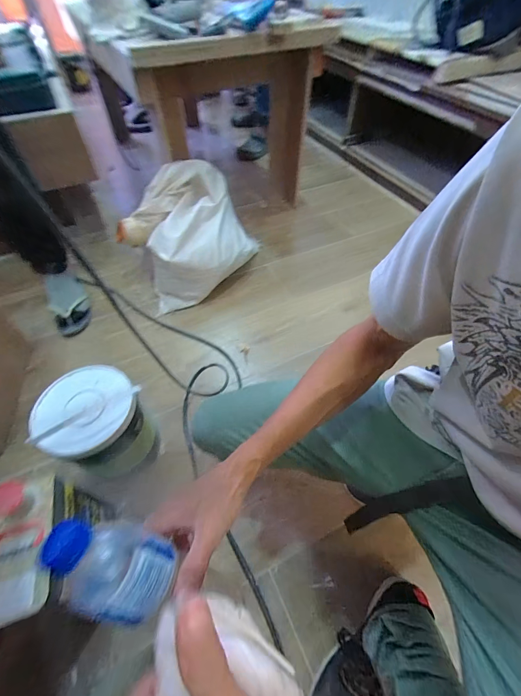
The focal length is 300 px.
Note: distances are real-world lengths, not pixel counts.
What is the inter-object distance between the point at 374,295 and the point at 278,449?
19.9 centimetres

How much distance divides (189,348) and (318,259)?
0.594m

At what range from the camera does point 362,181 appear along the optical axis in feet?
4.904

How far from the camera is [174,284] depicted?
954 mm

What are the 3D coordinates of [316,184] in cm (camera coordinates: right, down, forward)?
(27.6, -80.8, 149.9)

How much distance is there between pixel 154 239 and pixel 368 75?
1235 millimetres

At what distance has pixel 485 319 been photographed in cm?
21.4

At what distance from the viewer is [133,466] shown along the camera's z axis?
668 millimetres

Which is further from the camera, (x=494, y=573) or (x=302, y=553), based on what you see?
(x=302, y=553)

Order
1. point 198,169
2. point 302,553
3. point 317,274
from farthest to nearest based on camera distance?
point 317,274 → point 198,169 → point 302,553

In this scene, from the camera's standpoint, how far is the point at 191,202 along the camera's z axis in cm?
96.8

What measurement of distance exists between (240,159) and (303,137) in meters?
0.394

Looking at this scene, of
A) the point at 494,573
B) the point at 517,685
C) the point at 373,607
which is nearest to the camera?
the point at 517,685

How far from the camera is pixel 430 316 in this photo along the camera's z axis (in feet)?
0.895

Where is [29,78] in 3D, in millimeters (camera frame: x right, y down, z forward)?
(-729, -850, 958)

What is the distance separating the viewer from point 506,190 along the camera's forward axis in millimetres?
177

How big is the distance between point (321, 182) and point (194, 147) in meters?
0.860

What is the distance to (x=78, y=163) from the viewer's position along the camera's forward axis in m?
1.144

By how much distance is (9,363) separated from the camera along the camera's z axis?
0.938m

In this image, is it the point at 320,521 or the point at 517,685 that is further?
the point at 320,521

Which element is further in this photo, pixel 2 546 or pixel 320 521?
pixel 320 521

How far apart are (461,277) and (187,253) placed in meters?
0.808

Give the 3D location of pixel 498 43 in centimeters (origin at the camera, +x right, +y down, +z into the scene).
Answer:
(88.7, -113.4, 113.3)
